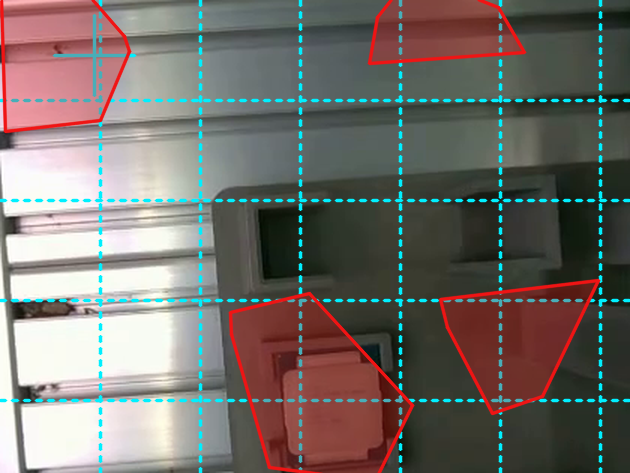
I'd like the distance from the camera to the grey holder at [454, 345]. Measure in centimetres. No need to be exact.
28
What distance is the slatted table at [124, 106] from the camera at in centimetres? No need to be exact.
27
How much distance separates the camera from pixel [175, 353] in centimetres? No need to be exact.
27
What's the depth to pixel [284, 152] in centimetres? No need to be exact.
28
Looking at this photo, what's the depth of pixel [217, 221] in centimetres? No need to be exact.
27
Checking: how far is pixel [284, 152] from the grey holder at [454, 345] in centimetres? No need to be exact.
12
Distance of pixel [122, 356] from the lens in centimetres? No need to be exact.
27
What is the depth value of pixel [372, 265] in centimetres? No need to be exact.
28
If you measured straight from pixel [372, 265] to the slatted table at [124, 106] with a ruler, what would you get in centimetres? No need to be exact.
14
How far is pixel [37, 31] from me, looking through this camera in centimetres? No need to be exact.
27
